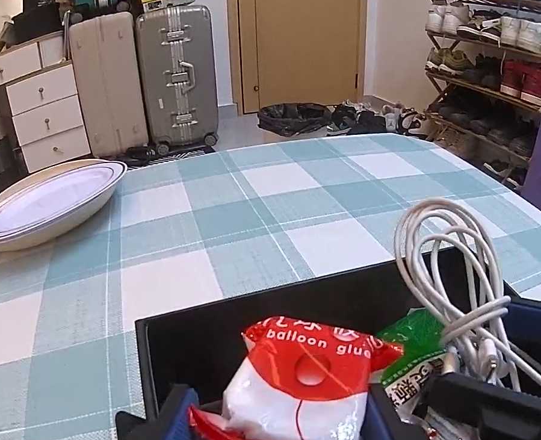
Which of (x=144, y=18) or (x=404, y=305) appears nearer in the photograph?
(x=404, y=305)

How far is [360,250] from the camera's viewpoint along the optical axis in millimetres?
312

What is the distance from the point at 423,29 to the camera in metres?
1.851

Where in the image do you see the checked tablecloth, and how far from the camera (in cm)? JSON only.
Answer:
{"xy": [221, 209], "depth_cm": 37.7}

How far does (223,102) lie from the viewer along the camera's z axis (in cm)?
228.0

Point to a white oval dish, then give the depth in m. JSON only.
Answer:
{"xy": [49, 203], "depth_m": 0.394}

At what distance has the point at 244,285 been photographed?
27.5cm

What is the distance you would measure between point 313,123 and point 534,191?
863 millimetres

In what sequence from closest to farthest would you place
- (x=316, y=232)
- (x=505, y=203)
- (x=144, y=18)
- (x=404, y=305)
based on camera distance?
(x=404, y=305) < (x=316, y=232) < (x=505, y=203) < (x=144, y=18)

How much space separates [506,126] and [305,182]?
4.458 ft

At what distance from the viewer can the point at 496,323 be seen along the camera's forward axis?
0.405 ft

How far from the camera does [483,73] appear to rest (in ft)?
4.350

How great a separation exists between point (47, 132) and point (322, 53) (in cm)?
174.0

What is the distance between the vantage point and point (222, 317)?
15.5cm

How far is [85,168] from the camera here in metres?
0.437

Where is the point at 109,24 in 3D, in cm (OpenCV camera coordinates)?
(-70.9, -92.3, 139.7)

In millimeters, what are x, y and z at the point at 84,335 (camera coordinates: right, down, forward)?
(-135, 77, 232)

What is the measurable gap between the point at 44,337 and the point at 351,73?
2612 mm

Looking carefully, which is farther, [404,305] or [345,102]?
[345,102]
